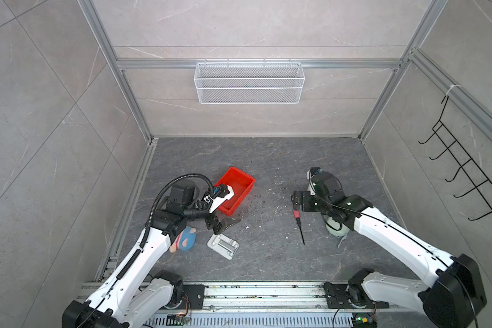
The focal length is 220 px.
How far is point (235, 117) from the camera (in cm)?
117.3
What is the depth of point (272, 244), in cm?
86.6
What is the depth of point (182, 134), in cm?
126.6
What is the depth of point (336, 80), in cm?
102.0
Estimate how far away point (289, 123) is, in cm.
122.2
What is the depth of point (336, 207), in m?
0.570
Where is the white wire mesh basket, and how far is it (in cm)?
(232, 87), 102.5 cm
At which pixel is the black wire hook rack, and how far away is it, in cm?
(482, 183), 63.6 cm
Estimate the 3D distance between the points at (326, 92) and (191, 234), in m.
0.868
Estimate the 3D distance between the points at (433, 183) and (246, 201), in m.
0.717
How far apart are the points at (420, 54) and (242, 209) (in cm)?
92.9
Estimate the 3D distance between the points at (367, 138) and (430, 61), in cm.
50.5
